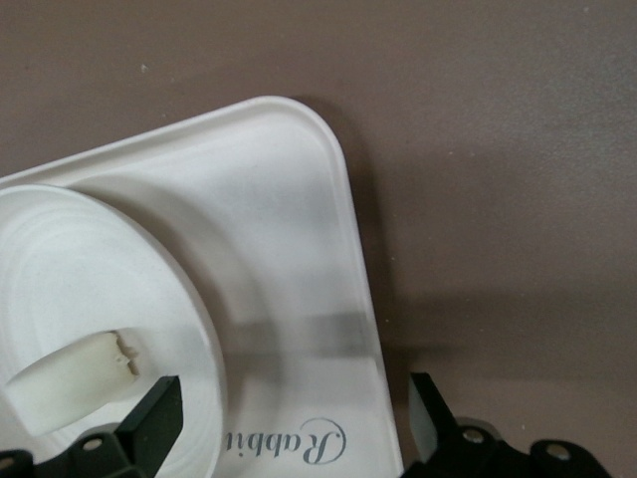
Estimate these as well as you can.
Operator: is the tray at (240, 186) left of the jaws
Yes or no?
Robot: yes
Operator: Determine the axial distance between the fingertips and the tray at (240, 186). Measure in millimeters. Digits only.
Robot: 31
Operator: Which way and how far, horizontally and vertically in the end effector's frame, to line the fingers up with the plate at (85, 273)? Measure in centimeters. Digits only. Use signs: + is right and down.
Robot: -12.9, -3.3
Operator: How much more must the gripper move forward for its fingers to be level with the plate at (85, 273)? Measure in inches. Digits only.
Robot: 2.7
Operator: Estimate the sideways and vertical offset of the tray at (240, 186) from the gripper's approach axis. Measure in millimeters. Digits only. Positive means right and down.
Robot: -27, -83
